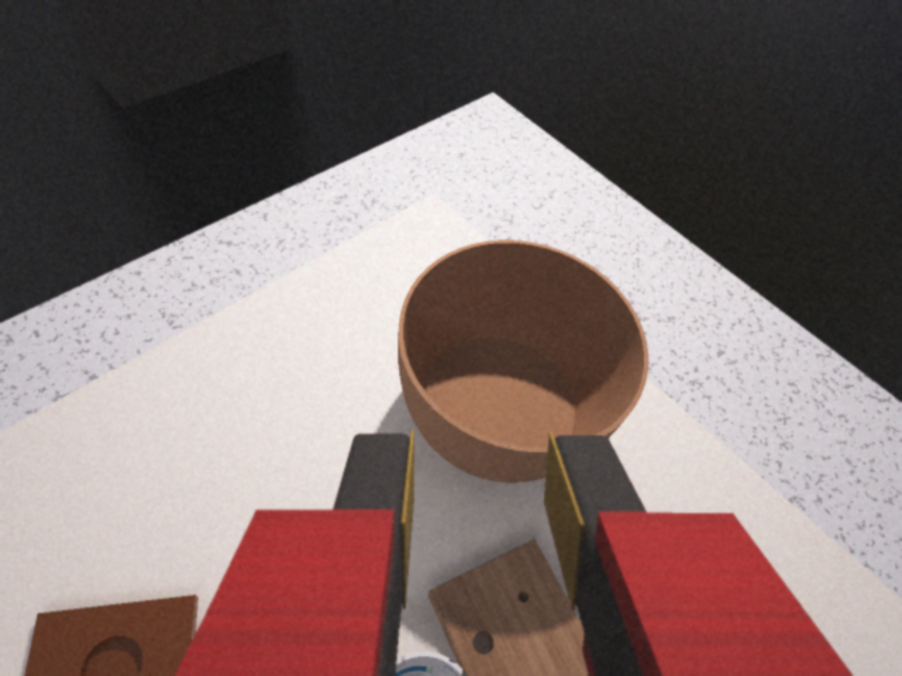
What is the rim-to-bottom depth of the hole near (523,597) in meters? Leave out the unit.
0.007
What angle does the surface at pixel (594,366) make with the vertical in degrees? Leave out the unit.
15
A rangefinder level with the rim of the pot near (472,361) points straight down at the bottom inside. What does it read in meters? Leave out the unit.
0.089
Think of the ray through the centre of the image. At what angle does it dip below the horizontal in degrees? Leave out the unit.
56
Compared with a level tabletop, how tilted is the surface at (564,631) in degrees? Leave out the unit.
0
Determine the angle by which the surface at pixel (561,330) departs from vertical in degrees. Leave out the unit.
16
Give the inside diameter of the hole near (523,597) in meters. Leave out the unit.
0.006
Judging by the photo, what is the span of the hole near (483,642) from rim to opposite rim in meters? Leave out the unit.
0.012
